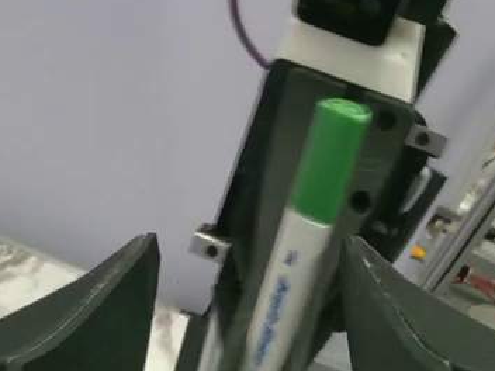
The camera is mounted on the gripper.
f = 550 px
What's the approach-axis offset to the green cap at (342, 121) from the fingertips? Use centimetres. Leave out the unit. 3.0
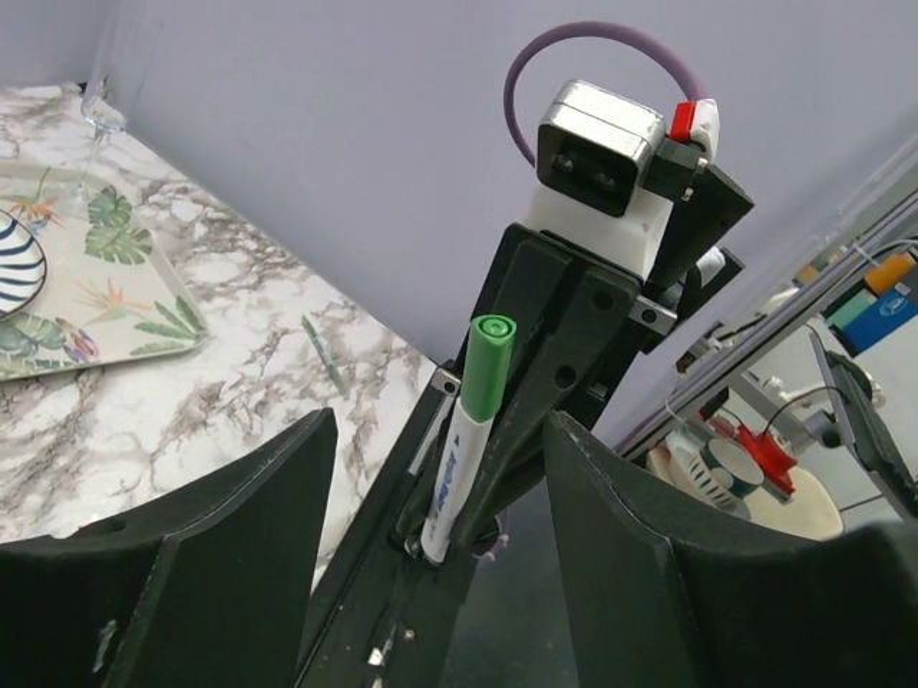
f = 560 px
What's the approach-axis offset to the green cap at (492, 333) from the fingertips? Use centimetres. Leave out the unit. 1.7
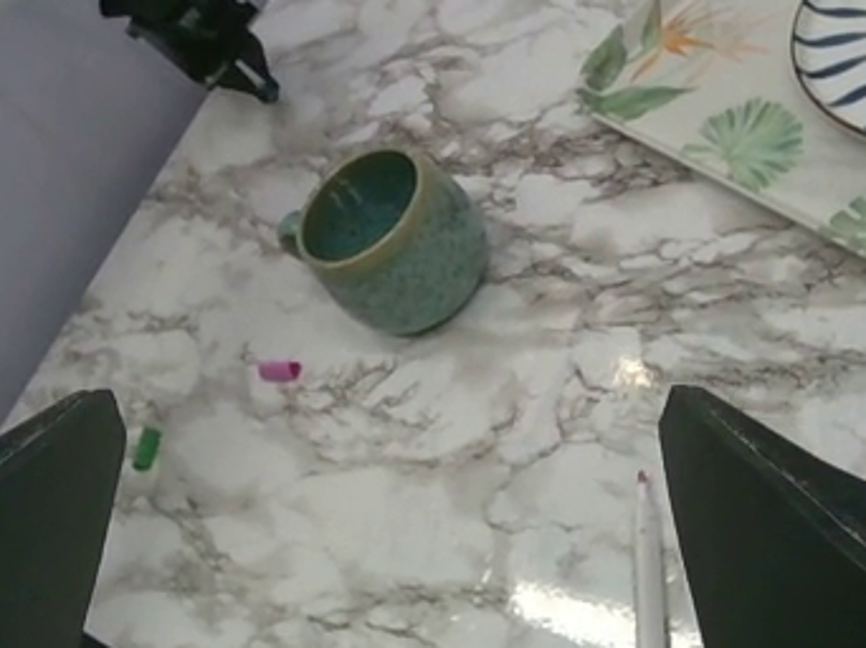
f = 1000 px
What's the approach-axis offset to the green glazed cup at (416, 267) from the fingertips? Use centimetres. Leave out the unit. 29.8
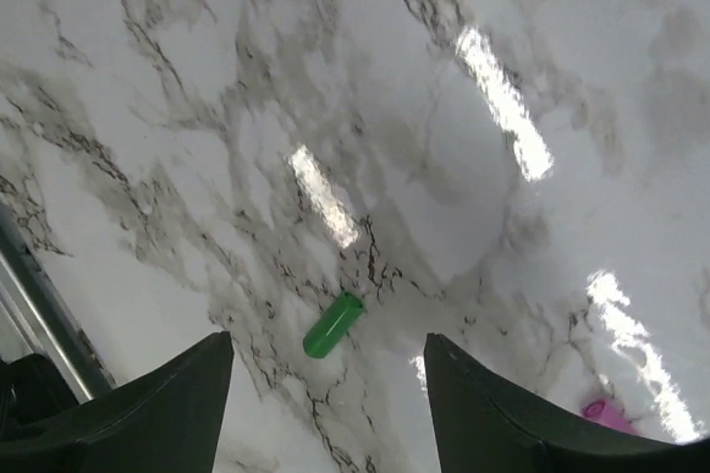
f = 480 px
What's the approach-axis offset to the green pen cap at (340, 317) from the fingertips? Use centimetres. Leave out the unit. 3.9
